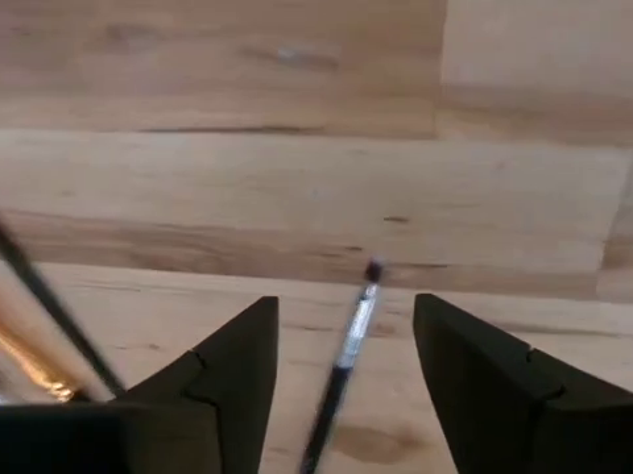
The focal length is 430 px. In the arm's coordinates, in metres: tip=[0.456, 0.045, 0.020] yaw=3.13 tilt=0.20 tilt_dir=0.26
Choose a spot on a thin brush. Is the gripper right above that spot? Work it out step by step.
Thin brush: at (364, 308)
Where the gripper would land: (360, 270)
Offset right in the image ≈ 0.001 m
Offset up in the image ≈ -0.013 m
Image right, in the arm's axes = (cos(yaw), sin(yaw)) = (cos(3.13), sin(3.13)) = (-1.000, 0.012)
Image up, in the arm's axes = (-sin(yaw), cos(yaw)) = (-0.012, -1.000)
Move = offset right * image right + offset up * image up = 0.001 * (-1.000, 0.012) + (-0.013) * (-0.012, -1.000) = (-0.001, 0.013) m
New position = tip + move = (0.456, 0.045) + (-0.001, 0.013) = (0.455, 0.058) m
Length of the move = sqrt((-0.001)^2 + 0.013^2) = 0.013 m
Lined up (within 0.02 m)? 0.013 < 0.02, so yes
